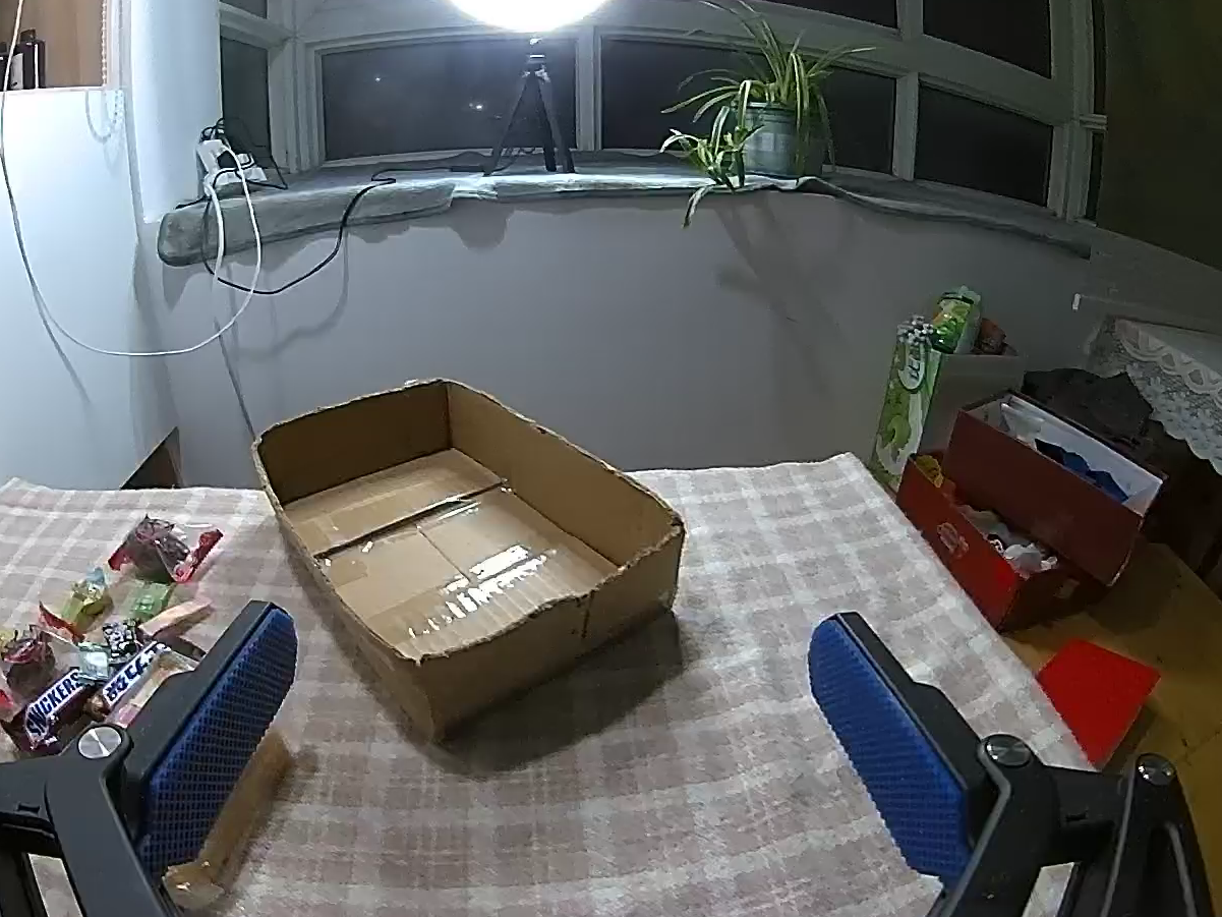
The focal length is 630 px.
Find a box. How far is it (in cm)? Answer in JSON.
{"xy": [477, 552], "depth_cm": 39.7}
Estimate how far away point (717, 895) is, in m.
0.191
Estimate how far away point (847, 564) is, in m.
0.376
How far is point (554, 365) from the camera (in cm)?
84.6
